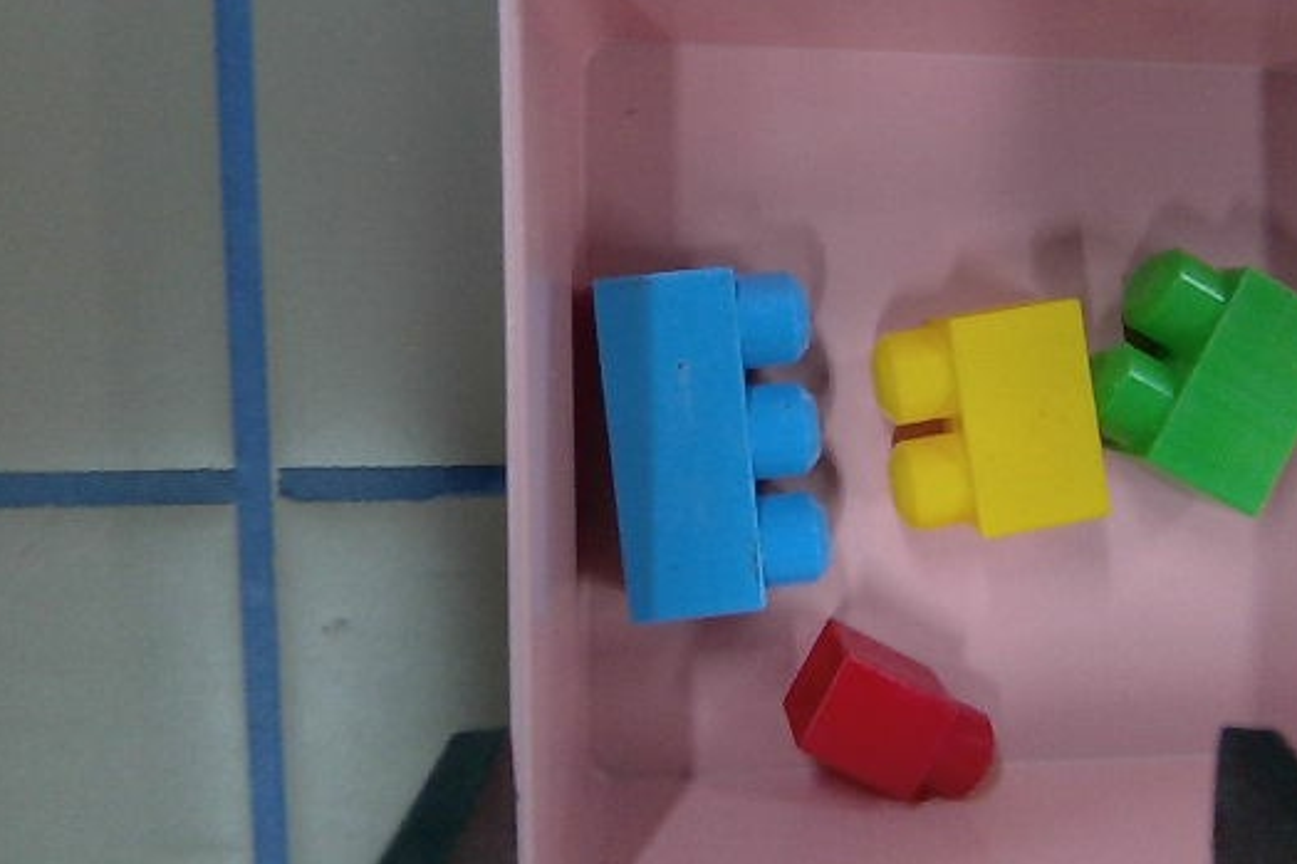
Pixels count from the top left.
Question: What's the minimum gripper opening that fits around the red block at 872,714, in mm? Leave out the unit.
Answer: 38

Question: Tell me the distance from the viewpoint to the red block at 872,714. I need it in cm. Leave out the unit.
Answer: 32.3

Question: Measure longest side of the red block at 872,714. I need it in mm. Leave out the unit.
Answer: 62

